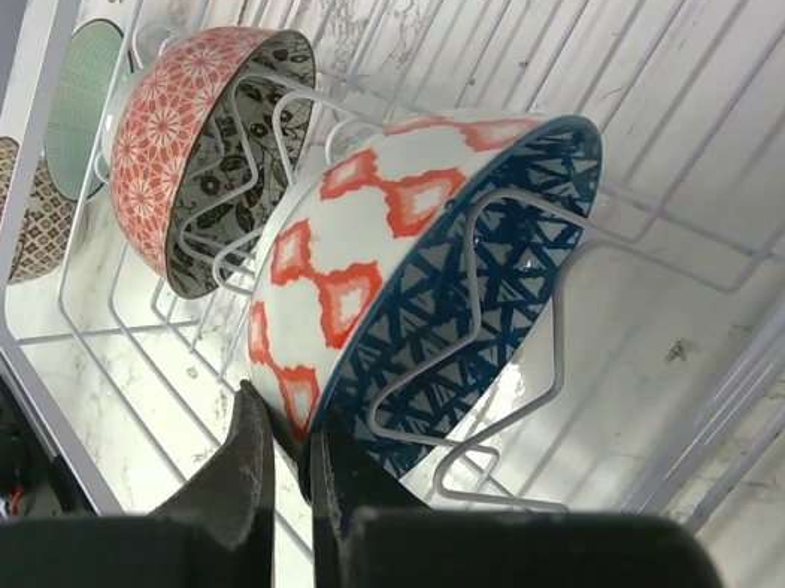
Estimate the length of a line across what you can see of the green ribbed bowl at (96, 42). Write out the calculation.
Real size ≈ 11.2 cm
Edges: (67, 198), (94, 19)
Size in pixels = √((94 − 67)² + (198 − 19)²) = 181 px
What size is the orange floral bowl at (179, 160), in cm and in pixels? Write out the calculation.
Real size ≈ 9.6 cm
Edges: (168, 284), (236, 27)
Size in pixels = √((236 − 168)² + (284 − 27)²) = 266 px
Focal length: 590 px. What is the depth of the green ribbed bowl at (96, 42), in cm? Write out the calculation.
Distance = focal length × real size / size in pixels = 590 × 11.2 / 181 = 36.5 cm
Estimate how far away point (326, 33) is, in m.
0.308
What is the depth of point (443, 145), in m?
0.115
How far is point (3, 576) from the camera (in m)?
0.032
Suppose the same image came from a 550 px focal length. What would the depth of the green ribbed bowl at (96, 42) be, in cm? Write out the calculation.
Distance = focal length × real size / size in pixels = 550 × 11.2 / 181 = 34.0 cm
